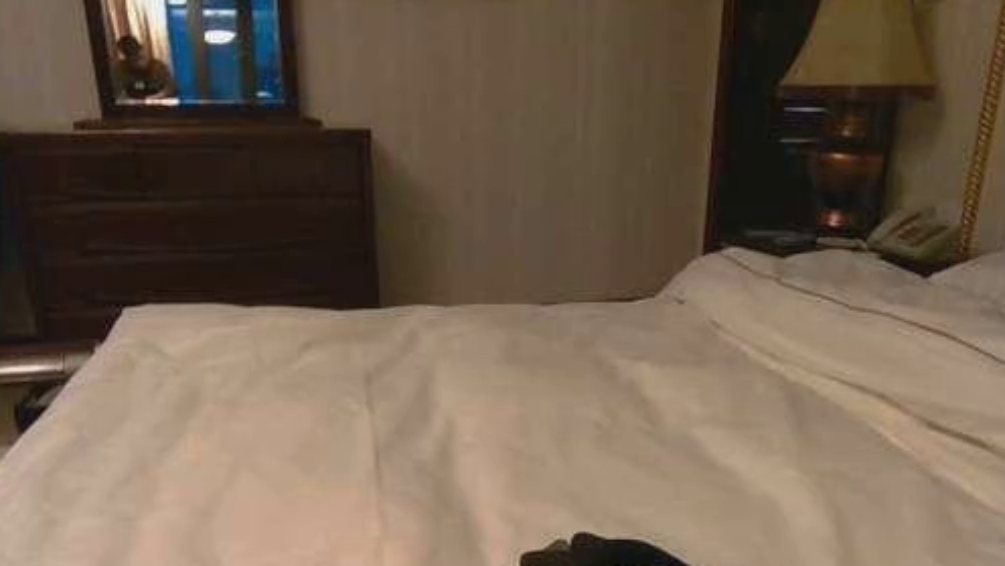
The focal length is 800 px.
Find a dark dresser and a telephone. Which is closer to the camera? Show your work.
Dark dresser: at (181, 218), depth ~ 259.4 cm
Telephone: at (912, 240), depth ~ 206.1 cm
Compare the depths: 206.1 < 259.4
Closer to the camera: telephone
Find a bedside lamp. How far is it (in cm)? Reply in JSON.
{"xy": [860, 43], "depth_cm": 211.9}
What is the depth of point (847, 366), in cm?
112.8
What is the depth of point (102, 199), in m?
2.514
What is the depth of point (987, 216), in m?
2.120
